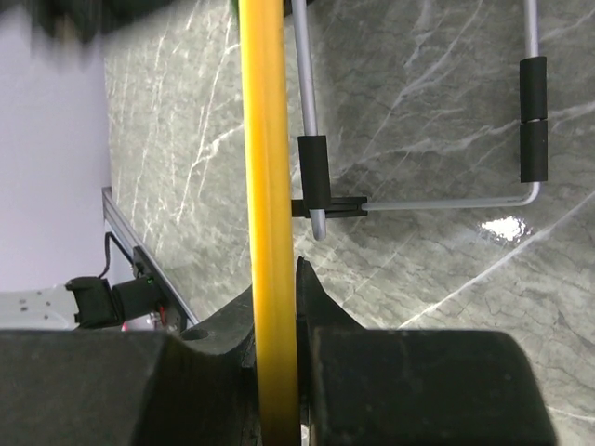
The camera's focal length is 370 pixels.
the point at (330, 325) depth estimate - 3 inches.
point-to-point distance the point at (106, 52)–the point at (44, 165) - 10 inches.
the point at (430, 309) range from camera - 9 inches.
